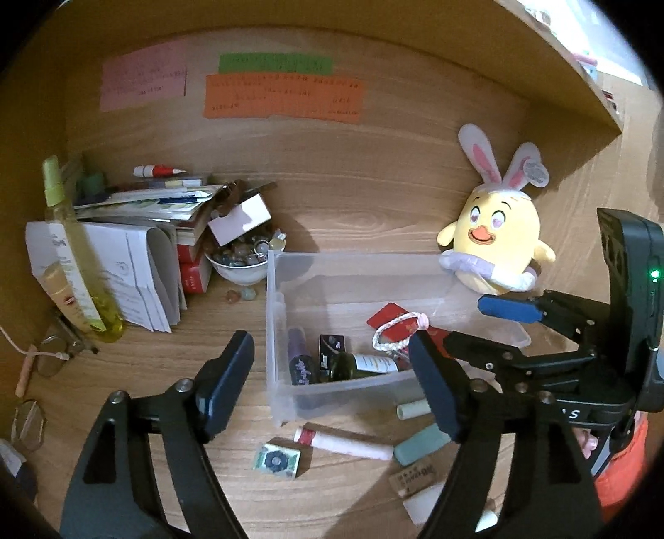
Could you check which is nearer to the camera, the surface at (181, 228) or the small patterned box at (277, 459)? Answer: the small patterned box at (277, 459)
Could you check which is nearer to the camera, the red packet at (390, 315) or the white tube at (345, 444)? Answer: the white tube
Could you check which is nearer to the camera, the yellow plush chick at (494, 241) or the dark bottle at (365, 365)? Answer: the dark bottle
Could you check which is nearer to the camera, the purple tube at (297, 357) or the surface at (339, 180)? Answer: the purple tube at (297, 357)
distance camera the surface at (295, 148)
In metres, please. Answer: 0.316 metres
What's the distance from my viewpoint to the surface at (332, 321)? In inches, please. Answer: 11.9 inches
